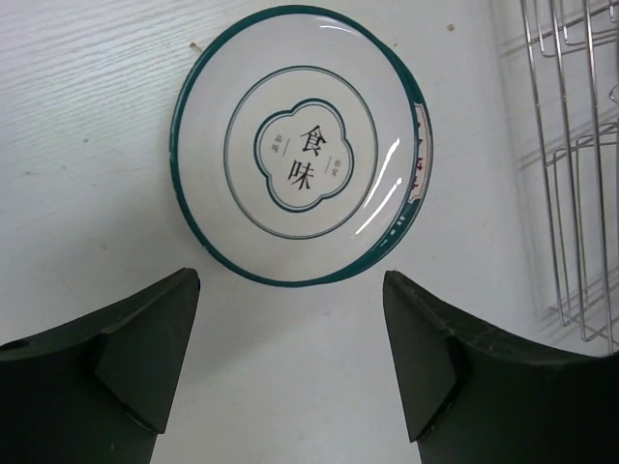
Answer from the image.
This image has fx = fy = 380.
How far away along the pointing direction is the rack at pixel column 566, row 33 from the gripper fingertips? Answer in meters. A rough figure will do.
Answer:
0.29 meters
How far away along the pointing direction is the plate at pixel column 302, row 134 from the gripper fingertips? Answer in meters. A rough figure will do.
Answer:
0.15 meters
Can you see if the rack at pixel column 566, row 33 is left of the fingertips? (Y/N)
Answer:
N
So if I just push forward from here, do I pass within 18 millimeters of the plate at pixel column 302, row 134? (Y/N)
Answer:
N
